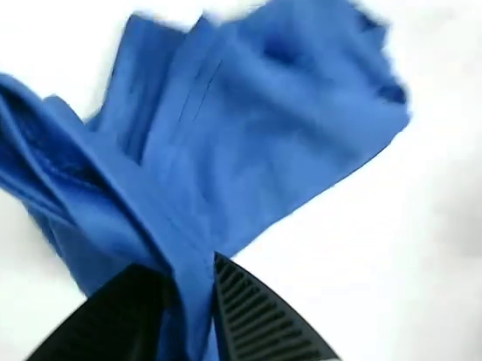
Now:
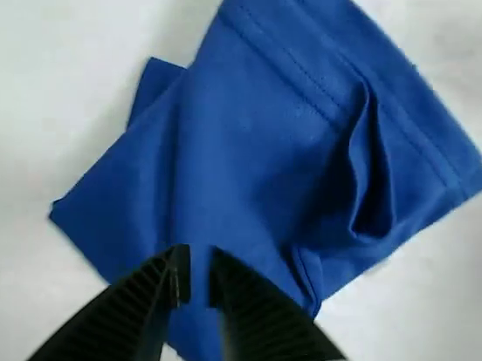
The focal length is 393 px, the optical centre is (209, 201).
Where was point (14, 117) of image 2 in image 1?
[0, 52]
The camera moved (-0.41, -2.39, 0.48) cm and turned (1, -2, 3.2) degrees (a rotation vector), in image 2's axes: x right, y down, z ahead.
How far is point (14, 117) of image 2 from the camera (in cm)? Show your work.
In image 1: (0, 52)
Lens distortion: small
With the camera's turn undone = (0, 52) rotated by (-1, 2, -3.2) degrees = (11, 74)
Disparity in y = 74 − 117 = -43 px
Pixels from centre = 74 − 201 = -127 px
Depth = (focal length × move down − pixels from centre × move ahead) ÷ disparity = (393 × (-2.39) − (-127) × 0.48) ÷ (-43) = (-939.27 − (-60.96)) ÷ (-43) = -878.31 ÷ (-43) = 20.4 cm
